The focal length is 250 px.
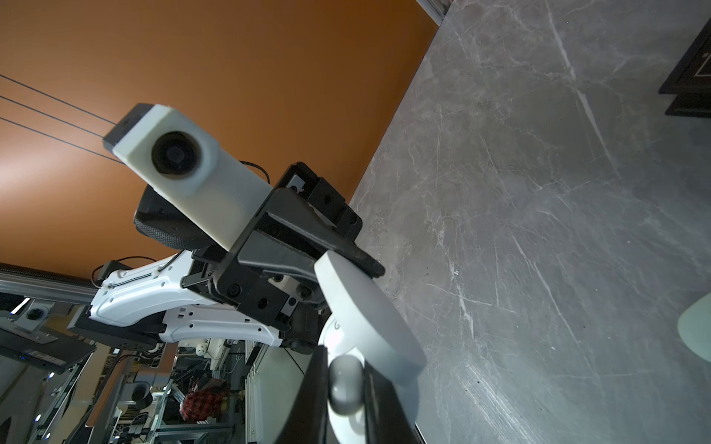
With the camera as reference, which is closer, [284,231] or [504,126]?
[284,231]

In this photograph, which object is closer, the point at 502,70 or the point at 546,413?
the point at 546,413

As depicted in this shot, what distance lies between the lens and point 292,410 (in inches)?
2.40

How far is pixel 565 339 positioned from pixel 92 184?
882 mm

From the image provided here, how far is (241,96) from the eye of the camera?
0.599 m

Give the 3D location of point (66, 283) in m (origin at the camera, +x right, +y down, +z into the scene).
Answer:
(-0.689, 0.158, 0.609)

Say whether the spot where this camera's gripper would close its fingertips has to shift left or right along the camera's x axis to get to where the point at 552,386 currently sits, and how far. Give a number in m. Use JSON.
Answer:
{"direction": "right", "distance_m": 0.209}

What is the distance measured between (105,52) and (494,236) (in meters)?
0.783

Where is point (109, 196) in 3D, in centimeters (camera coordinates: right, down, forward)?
(-56.0, -4.0, 58.4)

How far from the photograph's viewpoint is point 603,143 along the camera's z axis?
282mm

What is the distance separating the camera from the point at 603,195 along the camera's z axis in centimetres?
26.7

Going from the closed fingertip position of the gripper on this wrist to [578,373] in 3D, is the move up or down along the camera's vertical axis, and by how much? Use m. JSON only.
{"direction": "down", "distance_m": 0.093}

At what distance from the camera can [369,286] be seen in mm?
101

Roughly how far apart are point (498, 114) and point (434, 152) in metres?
0.127

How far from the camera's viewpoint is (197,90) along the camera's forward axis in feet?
1.861

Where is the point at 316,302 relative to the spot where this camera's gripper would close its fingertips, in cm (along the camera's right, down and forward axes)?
(-1.9, 0.1, 6.3)

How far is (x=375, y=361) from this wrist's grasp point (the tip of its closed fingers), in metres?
0.026

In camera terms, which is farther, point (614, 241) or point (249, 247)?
point (614, 241)

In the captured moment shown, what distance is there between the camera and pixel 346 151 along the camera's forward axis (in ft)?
2.401

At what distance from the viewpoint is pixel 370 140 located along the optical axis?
74.3cm

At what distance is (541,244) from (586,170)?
3.67 inches

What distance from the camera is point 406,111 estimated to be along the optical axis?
63.6 cm

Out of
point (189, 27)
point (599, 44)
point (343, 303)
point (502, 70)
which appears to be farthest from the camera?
point (189, 27)

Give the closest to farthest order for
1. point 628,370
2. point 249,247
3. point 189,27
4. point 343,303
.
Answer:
point 343,303 → point 249,247 → point 628,370 → point 189,27

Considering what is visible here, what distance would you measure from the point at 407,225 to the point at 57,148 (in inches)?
29.59

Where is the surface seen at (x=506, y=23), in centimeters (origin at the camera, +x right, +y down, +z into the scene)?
(29.4, -33.0, 45.8)

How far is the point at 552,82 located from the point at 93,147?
2.851ft
